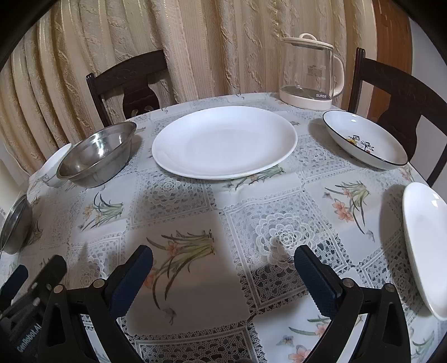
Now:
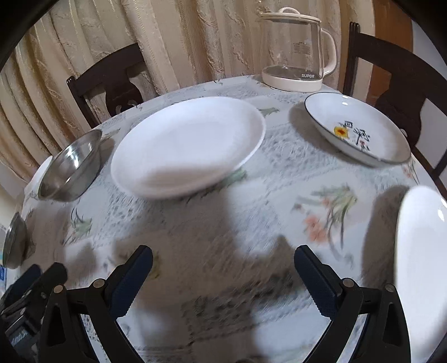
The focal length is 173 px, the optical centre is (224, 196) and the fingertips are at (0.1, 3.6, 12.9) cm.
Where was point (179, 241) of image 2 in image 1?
[232, 219]
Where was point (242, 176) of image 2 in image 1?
[280, 171]
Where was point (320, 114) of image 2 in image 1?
[335, 127]
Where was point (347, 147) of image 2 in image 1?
[359, 152]
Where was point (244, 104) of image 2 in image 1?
[275, 115]
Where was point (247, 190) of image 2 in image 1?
[287, 180]
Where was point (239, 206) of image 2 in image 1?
[282, 192]
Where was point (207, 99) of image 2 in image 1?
[240, 108]
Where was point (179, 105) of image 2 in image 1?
[212, 110]
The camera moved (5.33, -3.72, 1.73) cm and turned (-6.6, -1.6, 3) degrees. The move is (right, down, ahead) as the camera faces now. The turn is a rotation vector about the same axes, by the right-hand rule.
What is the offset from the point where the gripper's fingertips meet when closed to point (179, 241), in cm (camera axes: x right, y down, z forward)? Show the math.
Match in image 1: (232, 219)
Lens distortion: small
Corrected for the turn = (232, 219) rotated by (6.6, 1.6, -3) degrees = (237, 198)
Parallax in x = 237 − 179 = 58 px
Pixels from centre = 237 − 224 = 13 px
Depth = (focal length × move right − pixels from centre × move ahead) ÷ parallax = (173 × 5.33 − 13 × 1.73) ÷ 58 = (922.09 − 22.49) ÷ 58 = 899.6 ÷ 58 = 15.5 cm
Right of the camera ≈ -4.3 cm
Down from the camera ≈ 4.2 cm
Offset = (right, down, depth) − fingertips = (-4.3, 4.2, 15.5) − (0.1, 3.6, 12.9) = (-4.4, 0.6, 2.6) cm
If I closed now, would that point be between the fingertips? no
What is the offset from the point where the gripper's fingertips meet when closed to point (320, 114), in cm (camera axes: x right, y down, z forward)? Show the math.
Match in image 1: (335, 127)
Lens distortion: too large to triangulate
Estimated depth ≈ 21.2 cm
Right of the camera ≈ 14.6 cm
Down from the camera ≈ -12.6 cm
Offset = (right, down, depth) − fingertips = (14.6, -12.6, 21.2) − (0.1, 3.6, 12.9) = (14.5, -16.2, 8.3) cm
If I closed now, would that point be between the fingertips? no
